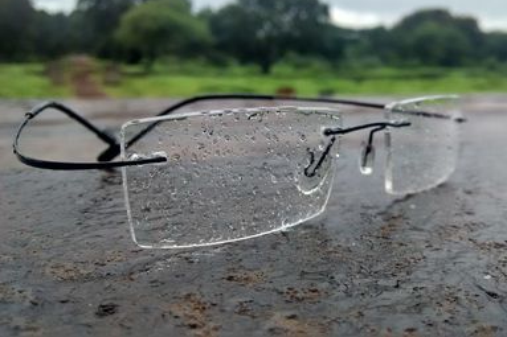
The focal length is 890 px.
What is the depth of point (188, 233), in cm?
18.9
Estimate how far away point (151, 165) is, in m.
0.19
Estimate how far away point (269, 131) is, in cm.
20.0
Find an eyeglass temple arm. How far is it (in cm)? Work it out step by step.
Location: (262, 97)
Edge pixels: (98, 157), (463, 118)
Apparent span = sqrt((463 - 98)^2 + (157 - 118)^2) = 367 px
Physical span ≈ 10.8 cm
Depth = focal length * physical span / apparent span = 890 * 10.8 / 367 = 26.2 cm
